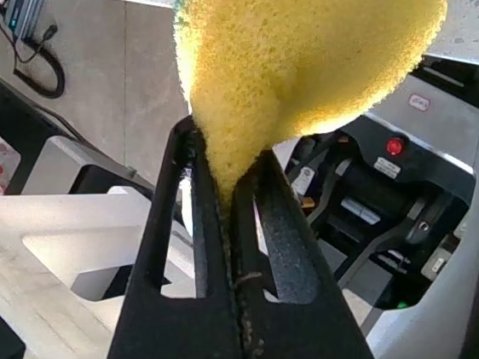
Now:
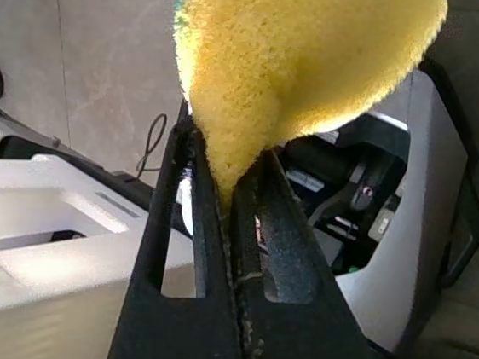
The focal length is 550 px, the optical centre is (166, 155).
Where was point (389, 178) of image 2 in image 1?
[446, 216]
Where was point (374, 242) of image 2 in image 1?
[427, 281]
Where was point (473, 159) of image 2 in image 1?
out of view
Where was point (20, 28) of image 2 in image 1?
[86, 30]
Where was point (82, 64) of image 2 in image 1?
[143, 70]
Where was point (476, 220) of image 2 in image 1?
out of view
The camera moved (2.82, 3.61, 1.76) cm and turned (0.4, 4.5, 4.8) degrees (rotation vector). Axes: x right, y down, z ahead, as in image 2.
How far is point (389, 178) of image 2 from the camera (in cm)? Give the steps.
Same point in image 1: (446, 216)
Lens distortion: small
Without the rotation = (446, 216) rotated by (-0.4, -4.5, -4.8) degrees = (398, 197)
Parallax in y = 197 - 178 = 19 px
Pixels from centre = 197 - 155 = 42 px
Depth = (focal length * move down - pixels from centre * move ahead) / parallax = (550 * 3.61 - 42 * 1.76) / 19 = (1985.5 - 73.92) / 19 = 1911.58 / 19 = 100.6 cm
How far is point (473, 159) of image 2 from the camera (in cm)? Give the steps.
Same point in image 1: out of view, so can't triangulate
Depth ~ 86.0 cm
